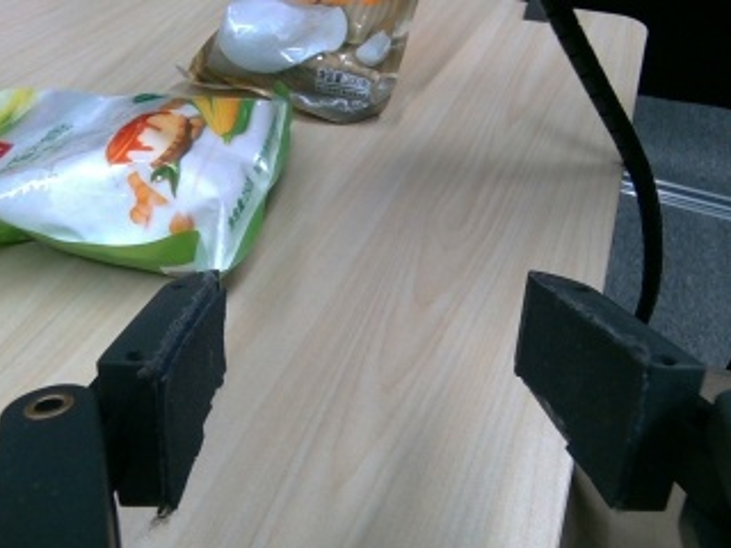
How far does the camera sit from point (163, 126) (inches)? 8.5 in.
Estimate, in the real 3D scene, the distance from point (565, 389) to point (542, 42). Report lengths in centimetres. 36.8 cm.
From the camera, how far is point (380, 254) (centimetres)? 23.5 cm.
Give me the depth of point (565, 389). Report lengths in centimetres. 9.0 cm.
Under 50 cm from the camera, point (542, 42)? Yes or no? Yes.
